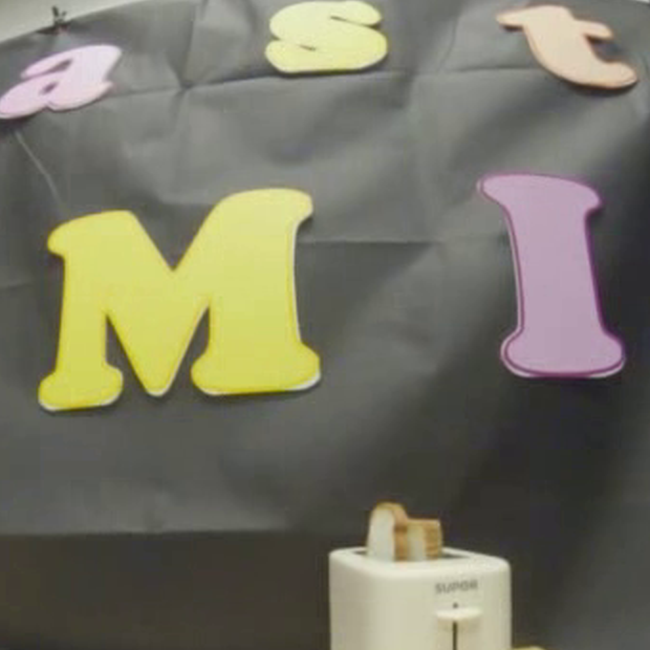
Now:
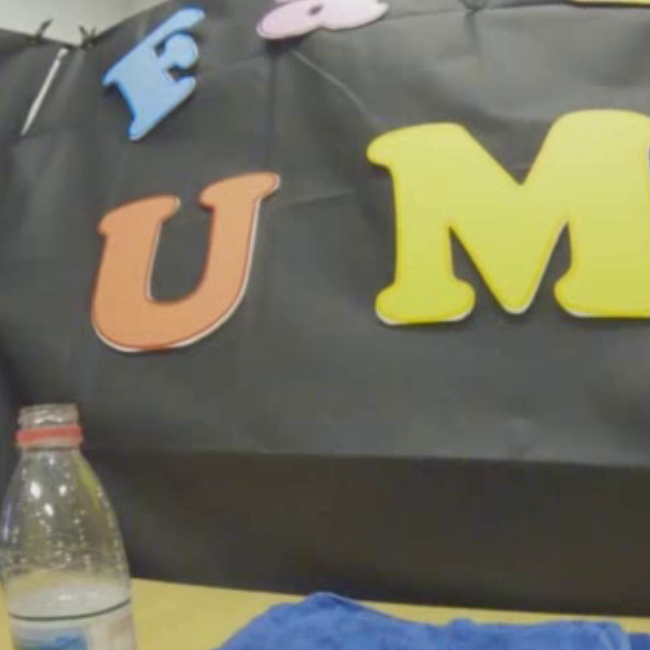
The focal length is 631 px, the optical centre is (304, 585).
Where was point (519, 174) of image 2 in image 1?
[173, 260]
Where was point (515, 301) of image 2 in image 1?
[156, 383]
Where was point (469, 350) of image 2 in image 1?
[117, 431]
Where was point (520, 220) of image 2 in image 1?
[168, 305]
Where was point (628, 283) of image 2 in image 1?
[256, 360]
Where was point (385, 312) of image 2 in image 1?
[46, 399]
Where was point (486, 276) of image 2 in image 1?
[133, 360]
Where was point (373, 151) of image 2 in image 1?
[53, 241]
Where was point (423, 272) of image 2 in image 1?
[80, 359]
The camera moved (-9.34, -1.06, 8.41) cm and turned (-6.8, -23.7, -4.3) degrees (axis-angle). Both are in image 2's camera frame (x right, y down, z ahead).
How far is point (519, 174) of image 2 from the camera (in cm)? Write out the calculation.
In image 1: (173, 260)
Lens distortion: too large to triangulate
Depth by eye ≈ 56.5 cm
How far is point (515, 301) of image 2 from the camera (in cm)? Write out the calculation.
In image 1: (156, 383)
Lens distortion: too large to triangulate
Depth by eye ≈ 62.3 cm
